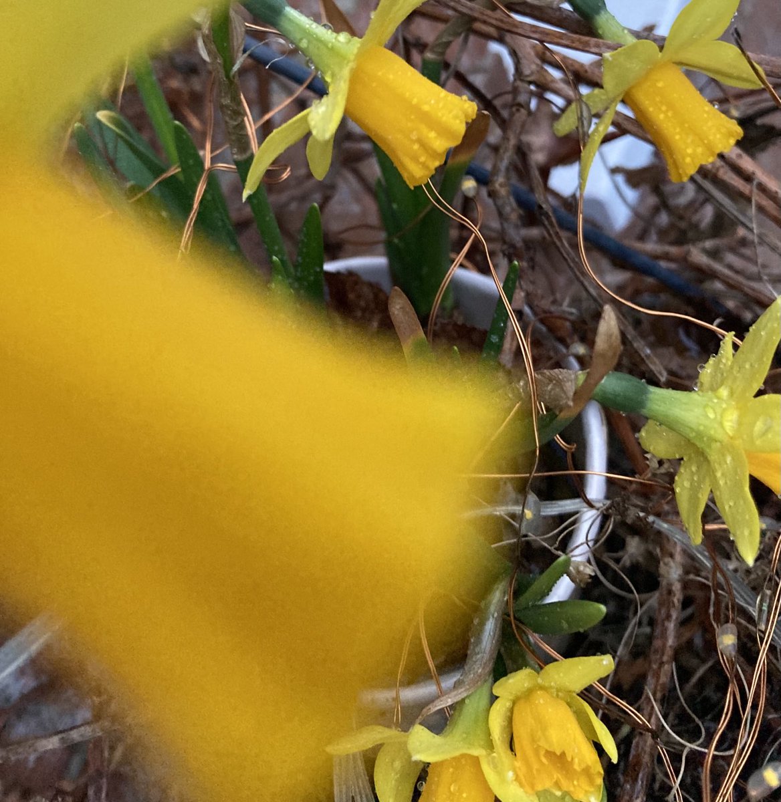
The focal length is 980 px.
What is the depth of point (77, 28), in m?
0.16
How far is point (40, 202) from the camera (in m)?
0.17
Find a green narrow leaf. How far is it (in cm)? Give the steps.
Position in the image: (413, 238)
Opposite edges: (378, 148), (429, 310)
Size in pixels = √((429 - 378)² + (310 - 148)²) = 170 px
Real size ≈ 4.7 cm
Depth = focal length · real size / size in pixels = 980 · 4.7 / 170 = 27.1 cm
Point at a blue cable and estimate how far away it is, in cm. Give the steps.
Position in the image: (517, 192)
Opposite edges: (244, 44), (725, 313)
Size in pixels = √((725 - 244)² + (313 - 44)²) = 551 px
Real size ≈ 16.3 cm
Depth = focal length · real size / size in pixels = 980 · 16.3 / 551 = 29.0 cm
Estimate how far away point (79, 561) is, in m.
0.19
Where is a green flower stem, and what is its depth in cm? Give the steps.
Position in the image: (668, 406)
Opposite edges: (598, 385), (728, 426)
Size in pixels = √((728 - 598)² + (426 - 385)²) = 136 px
Real size ≈ 2.7 cm
Depth = focal length · real size / size in pixels = 980 · 2.7 / 136 = 19.5 cm
